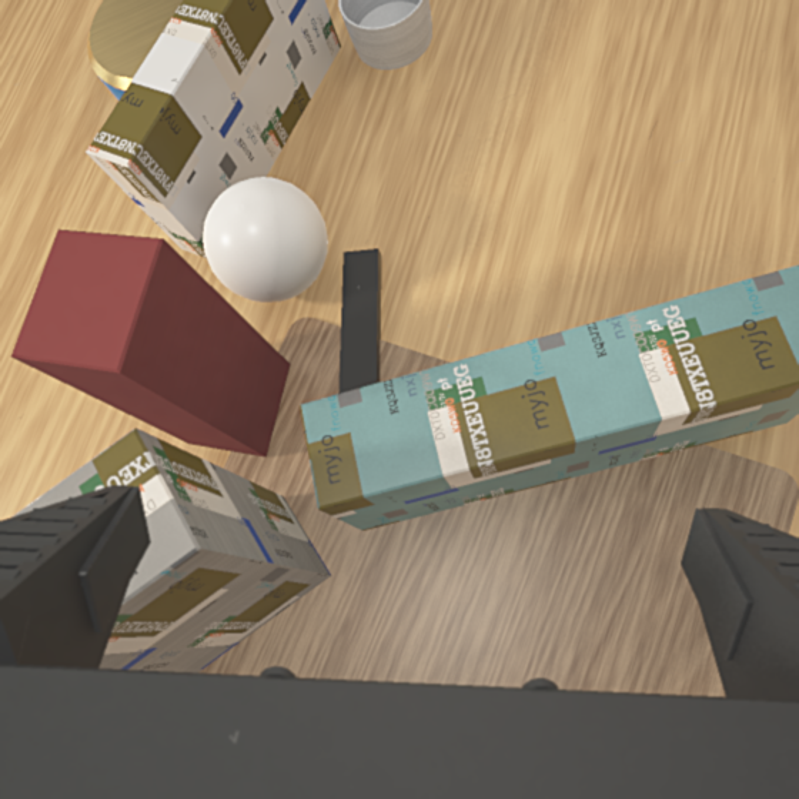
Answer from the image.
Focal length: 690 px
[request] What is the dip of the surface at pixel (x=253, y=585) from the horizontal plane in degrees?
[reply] 90°
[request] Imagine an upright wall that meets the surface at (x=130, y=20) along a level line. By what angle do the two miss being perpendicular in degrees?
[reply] 0°
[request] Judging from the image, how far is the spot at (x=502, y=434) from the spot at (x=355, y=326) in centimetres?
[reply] 11.0 centimeters
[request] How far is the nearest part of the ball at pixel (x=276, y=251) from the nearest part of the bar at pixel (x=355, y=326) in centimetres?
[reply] 0.8 centimeters
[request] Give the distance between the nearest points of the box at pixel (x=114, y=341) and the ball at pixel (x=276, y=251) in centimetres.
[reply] 2.1 centimeters
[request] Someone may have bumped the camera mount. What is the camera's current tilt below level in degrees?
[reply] 69°
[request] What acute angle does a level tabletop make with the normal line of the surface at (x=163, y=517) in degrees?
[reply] 90°
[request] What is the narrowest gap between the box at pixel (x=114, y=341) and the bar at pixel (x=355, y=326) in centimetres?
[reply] 2.5 centimeters
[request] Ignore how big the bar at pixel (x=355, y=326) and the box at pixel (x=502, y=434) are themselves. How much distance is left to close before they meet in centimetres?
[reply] 0.7 centimeters
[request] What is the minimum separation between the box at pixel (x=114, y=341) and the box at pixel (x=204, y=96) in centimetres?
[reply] 5.1 centimeters
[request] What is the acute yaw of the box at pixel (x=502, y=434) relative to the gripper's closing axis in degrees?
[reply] 15°
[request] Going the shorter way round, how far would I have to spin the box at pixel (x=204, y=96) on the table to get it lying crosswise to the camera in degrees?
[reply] 63°
